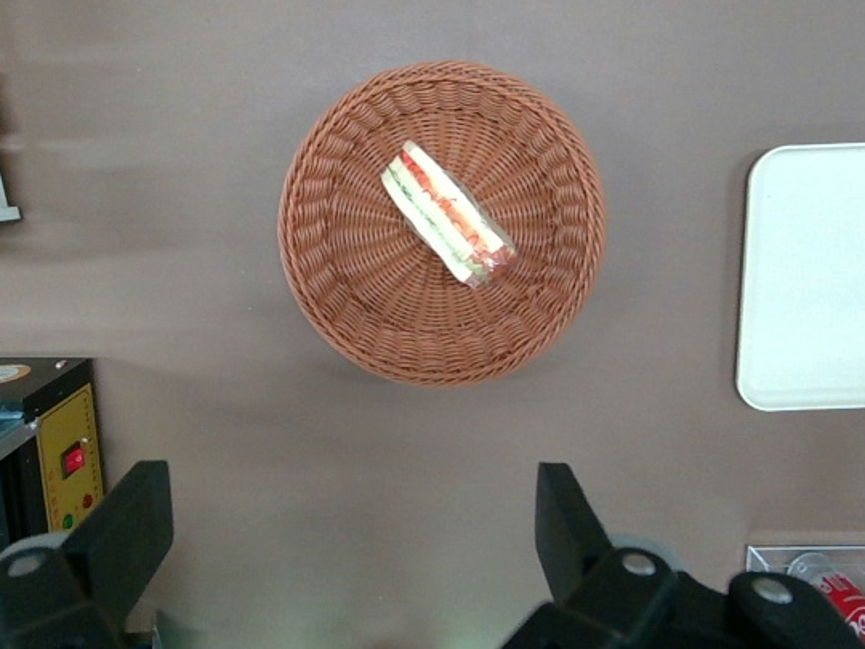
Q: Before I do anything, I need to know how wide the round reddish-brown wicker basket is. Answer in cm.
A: 28.9 centimetres.
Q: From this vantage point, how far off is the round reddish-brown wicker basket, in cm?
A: 61.4 centimetres.
